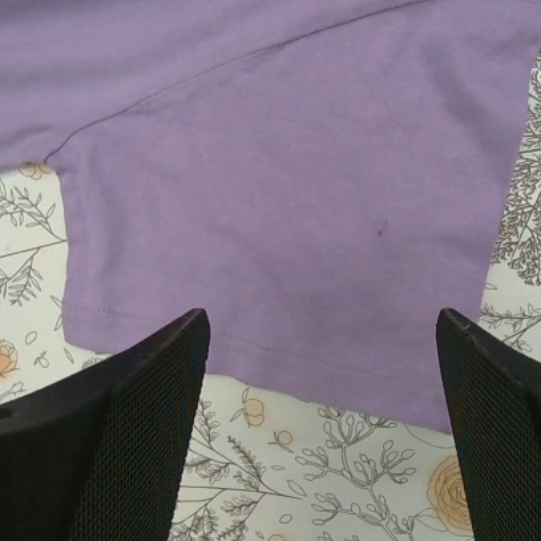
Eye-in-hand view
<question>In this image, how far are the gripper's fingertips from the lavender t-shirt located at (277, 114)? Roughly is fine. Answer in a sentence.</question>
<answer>The Euclidean distance from the gripper fingertips to the lavender t-shirt located at (277, 114) is 5 in.</answer>
